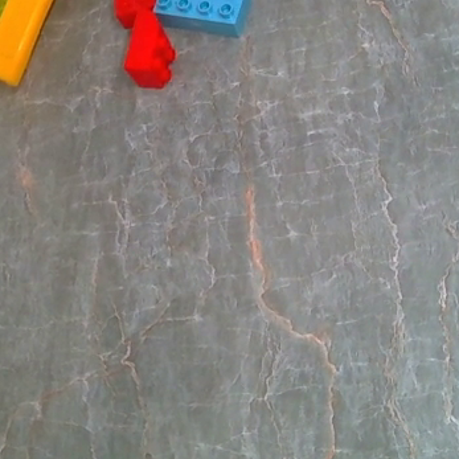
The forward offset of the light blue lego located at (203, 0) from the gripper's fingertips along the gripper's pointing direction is 31.5 cm.
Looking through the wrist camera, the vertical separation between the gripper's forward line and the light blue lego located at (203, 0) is 1.8 cm up.
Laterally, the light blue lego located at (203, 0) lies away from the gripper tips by 0.6 cm left.
